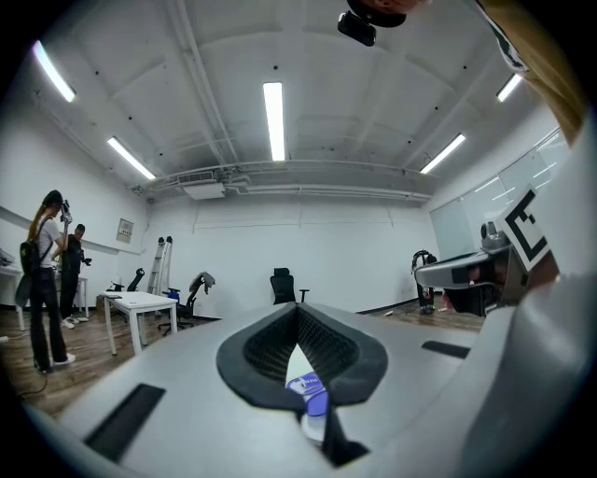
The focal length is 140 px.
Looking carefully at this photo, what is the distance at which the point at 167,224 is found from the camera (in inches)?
118.69

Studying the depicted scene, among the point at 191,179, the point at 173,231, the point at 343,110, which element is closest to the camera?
the point at 343,110

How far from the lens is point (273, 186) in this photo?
282.1 centimetres

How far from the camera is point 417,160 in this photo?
9.676ft

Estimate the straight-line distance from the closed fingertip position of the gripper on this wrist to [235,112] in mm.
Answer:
2938

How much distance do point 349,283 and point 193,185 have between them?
4.061 meters

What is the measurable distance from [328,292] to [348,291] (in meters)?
0.453

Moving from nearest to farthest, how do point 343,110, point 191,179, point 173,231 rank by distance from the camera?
point 343,110, point 191,179, point 173,231

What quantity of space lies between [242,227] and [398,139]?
170.81 inches

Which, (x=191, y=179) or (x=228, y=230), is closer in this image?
(x=191, y=179)

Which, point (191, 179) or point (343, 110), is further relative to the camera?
point (191, 179)

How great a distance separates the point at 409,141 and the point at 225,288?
5578 millimetres

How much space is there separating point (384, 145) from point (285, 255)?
142.11 inches

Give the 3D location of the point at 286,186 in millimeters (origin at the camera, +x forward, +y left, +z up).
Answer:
(2824, 201, 1039)

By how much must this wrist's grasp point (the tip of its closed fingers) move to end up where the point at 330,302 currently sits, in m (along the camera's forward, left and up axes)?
(2.711, -0.728, -1.389)

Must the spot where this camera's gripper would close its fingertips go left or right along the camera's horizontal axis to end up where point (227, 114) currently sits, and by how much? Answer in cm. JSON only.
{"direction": "left", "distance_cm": 119.3}

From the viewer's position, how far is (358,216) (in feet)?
11.170

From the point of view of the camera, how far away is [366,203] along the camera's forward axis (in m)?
3.529

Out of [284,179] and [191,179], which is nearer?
[191,179]

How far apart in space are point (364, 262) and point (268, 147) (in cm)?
337.7

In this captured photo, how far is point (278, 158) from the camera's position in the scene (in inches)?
83.21

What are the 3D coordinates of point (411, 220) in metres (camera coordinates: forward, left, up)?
(3.467, -3.407, 0.455)

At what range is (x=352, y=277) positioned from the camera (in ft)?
9.768

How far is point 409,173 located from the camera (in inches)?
126.52

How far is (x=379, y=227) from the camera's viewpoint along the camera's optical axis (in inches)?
131.70

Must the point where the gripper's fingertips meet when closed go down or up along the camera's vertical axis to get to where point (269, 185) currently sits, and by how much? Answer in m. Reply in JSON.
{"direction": "up", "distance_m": 1.121}

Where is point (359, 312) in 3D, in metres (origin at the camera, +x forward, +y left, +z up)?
(2.778, -1.415, -1.711)
